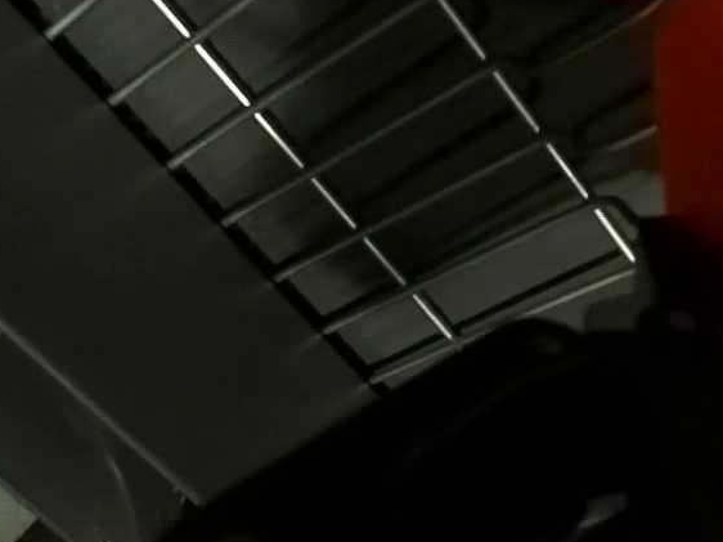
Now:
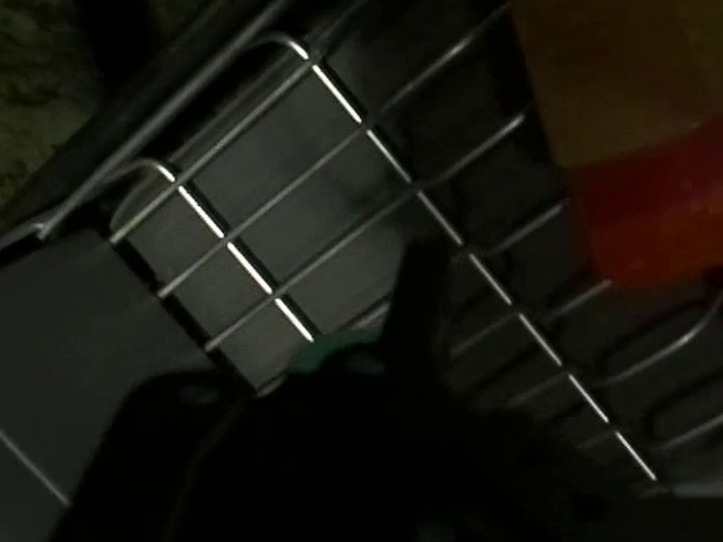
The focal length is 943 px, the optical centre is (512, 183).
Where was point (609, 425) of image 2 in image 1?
[588, 201]
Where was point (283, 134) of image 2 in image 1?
out of view
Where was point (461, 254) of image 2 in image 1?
out of view
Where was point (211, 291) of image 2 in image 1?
[113, 32]
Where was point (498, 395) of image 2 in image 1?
[460, 164]
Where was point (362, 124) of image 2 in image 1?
out of view
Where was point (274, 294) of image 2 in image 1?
[193, 38]
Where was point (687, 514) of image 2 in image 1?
on the gripper
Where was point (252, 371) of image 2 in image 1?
[166, 132]
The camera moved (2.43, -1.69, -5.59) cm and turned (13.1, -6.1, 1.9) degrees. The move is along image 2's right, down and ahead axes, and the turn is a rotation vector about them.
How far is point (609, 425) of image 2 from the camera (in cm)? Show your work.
Match in image 1: (588, 201)
Lens distortion: small
Corrected for the turn = (588, 201) rotated by (-13.1, 6.1, -1.9) degrees = (699, 419)
Parallax in x = 699 - 609 = 90 px
Pixels from centre = 699 - 512 = 187 px
Depth = (focal length × move right - pixels from centre × move ahead) / parallax = (943 × 2.43 - 187 × (-5.59)) / 90 = (2291.49 - (-1045.33)) / 90 = 3336.82 / 90 = 37.1 cm
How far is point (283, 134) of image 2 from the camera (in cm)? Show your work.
Match in image 1: out of view, so can't triangulate
Depth by eye ≈ 37.1 cm
